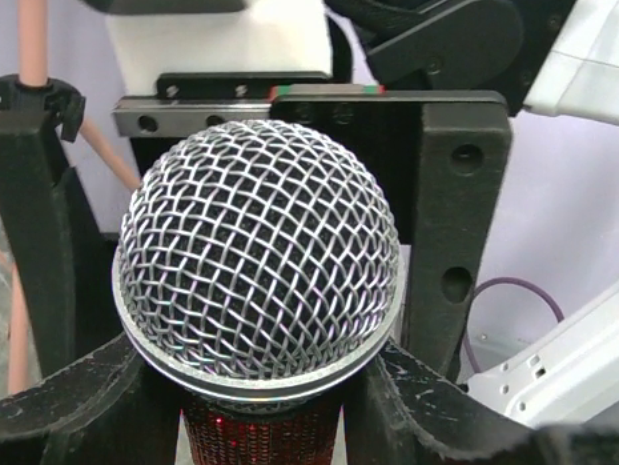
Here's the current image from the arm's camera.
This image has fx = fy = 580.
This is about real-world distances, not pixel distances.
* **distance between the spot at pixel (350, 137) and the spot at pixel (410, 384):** 77 millimetres
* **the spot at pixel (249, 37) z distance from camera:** 154 millimetres
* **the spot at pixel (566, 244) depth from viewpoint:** 673 millimetres
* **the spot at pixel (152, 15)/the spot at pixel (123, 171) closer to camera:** The spot at pixel (152, 15)
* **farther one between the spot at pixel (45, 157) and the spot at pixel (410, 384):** The spot at pixel (45, 157)
